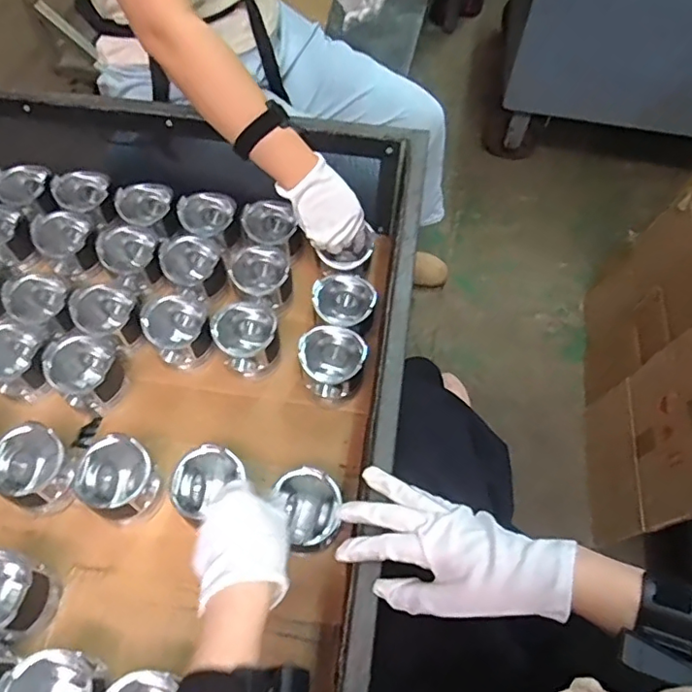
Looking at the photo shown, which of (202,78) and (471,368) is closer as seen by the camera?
(202,78)

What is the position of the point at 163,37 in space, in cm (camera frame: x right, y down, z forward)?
(-19.5, -32.9, 60.1)

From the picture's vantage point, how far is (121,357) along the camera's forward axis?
2.507 ft

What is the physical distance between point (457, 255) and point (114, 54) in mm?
923

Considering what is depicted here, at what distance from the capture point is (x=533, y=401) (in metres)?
1.246

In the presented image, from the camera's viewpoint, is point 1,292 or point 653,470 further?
point 653,470

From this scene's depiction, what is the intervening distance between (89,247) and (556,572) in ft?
2.276

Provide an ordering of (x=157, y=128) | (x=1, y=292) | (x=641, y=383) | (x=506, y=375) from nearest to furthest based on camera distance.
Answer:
(x=1, y=292) → (x=157, y=128) → (x=641, y=383) → (x=506, y=375)

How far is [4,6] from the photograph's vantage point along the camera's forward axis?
2.150 meters

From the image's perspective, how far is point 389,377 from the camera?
55.5 centimetres

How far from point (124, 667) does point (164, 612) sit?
0.066 metres

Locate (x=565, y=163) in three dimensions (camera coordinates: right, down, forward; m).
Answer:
(0.621, -0.516, 1.611)

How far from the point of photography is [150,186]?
32.44 inches

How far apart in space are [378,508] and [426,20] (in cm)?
184.4

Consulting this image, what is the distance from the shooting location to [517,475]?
119.2cm

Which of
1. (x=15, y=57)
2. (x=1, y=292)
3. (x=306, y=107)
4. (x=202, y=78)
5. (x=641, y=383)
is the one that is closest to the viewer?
(x=202, y=78)

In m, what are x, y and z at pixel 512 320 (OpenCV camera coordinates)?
(0.411, -0.061, 1.385)

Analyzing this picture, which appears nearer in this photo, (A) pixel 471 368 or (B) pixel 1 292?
(B) pixel 1 292

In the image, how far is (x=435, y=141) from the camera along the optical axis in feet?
3.665

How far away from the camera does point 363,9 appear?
29.37 inches

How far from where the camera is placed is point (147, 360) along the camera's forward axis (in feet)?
2.476

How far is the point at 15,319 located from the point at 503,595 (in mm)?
653

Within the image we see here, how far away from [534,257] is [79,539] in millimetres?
1265
